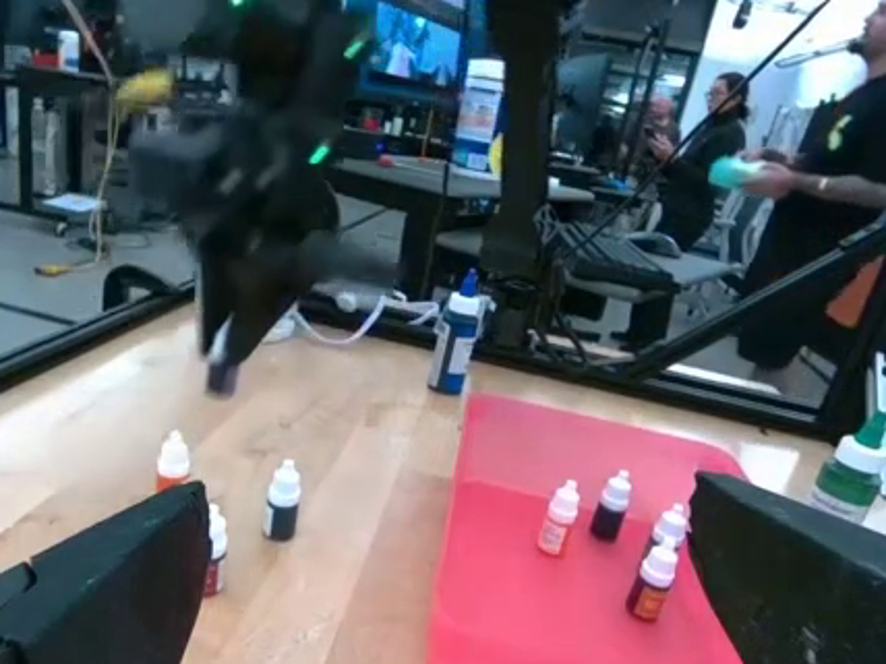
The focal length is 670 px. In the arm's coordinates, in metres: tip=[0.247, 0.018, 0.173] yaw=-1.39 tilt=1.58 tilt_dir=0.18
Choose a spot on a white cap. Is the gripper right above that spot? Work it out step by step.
White cap: pixel (286, 483)
Where the gripper would land: below the image
Error right in the image ~ -0.040 m
Error up in the image ~ 0.239 m
Image right, in the arm's axes = (cos(yaw), sin(yaw)) = (cos(-1.39), sin(-1.39)) = (0.180, -0.984)
Image up, in the arm's axes = (-sin(yaw), cos(yaw)) = (0.984, 0.180)
Move = error right * image right + error up * image up = -0.040 * (0.180, -0.984) + 0.239 * (0.984, 0.180) = (0.228, 0.082) m
Target = tip + move = (0.247, 0.018) + (0.228, 0.082) = (0.475, 0.100) m
Length of the move = sqrt(0.228**2 + 0.082**2) = 0.242 m
Lined up (within 0.02 m)? 0.242 >= 0.02, so no
